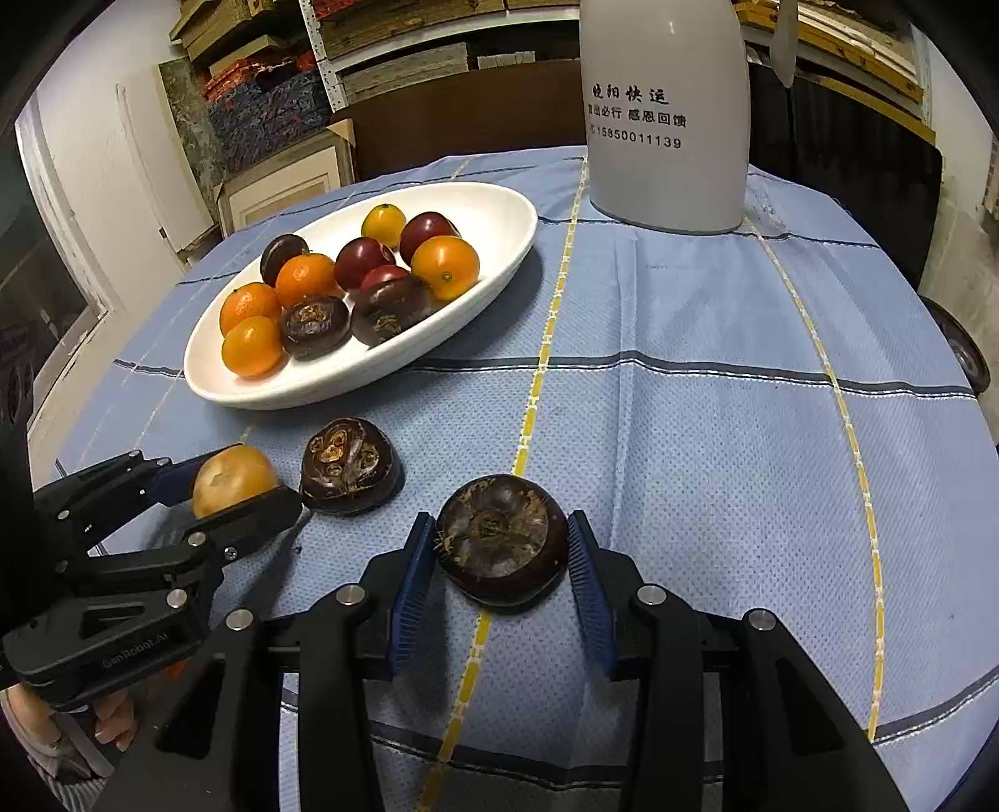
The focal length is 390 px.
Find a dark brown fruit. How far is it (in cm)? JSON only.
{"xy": [501, 545], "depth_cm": 10.8}
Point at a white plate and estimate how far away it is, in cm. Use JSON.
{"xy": [494, 218], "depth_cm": 24.6}
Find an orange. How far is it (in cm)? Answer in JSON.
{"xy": [251, 300], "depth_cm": 19.9}
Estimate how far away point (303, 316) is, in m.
0.189
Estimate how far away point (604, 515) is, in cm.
12.8
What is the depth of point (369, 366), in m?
0.149
